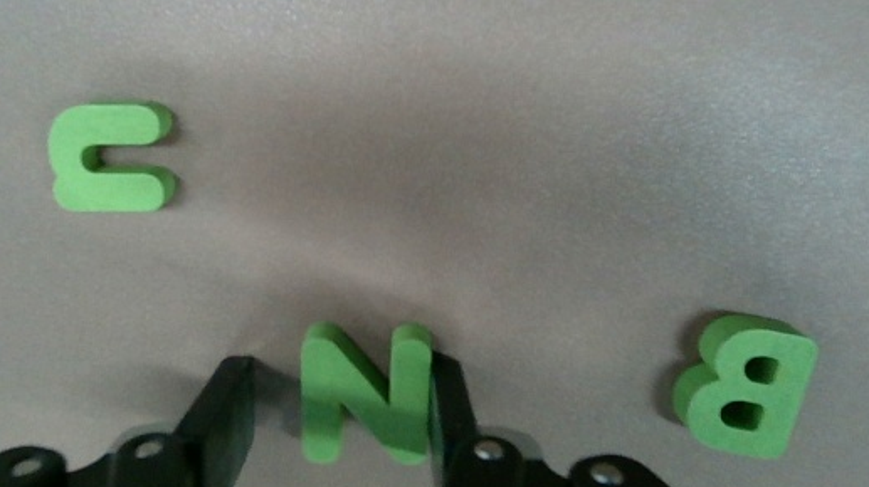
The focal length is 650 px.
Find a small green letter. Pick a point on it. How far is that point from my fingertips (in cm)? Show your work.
Where the fingertips would meet: pixel (339, 412), depth ≈ 16.4 cm
Small green letter: pixel (738, 398), depth ≈ 14.7 cm
Forward = object depth − fingertip depth = 14.7 − 16.4 = -1.7 cm
Right of the fingertips ≈ 9.2 cm
Down from the fingertips ≈ -0.9 cm
Distance = √(forward² + right² + down²) = √((-1.7)² + 9.2² + (-0.9)²) = 9.4 cm
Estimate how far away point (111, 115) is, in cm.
13.5
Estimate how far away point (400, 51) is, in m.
0.140
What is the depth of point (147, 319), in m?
0.151
